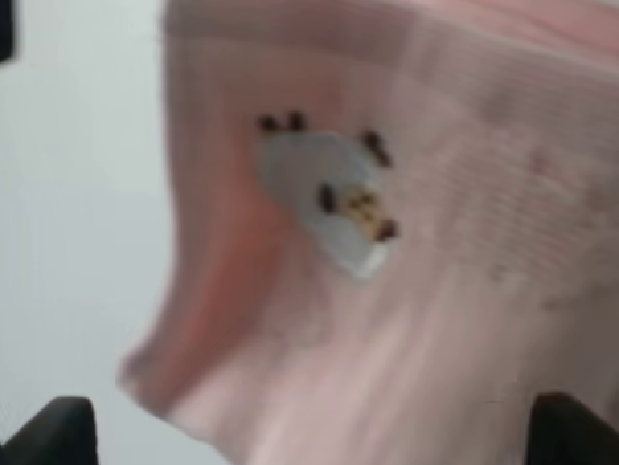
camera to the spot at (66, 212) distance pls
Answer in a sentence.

The spot at (66, 212) has a depth from the camera of 16.0in.

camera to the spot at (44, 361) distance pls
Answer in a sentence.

The spot at (44, 361) has a depth from the camera of 18.4in.

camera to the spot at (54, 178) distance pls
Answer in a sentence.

The spot at (54, 178) has a depth from the camera of 16.2in.

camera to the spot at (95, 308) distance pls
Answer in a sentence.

The spot at (95, 308) has a depth from the camera of 15.4in.

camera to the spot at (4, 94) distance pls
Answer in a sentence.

The spot at (4, 94) has a depth from the camera of 18.0in.

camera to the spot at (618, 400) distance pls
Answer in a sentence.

The spot at (618, 400) has a depth from the camera of 6.4in.

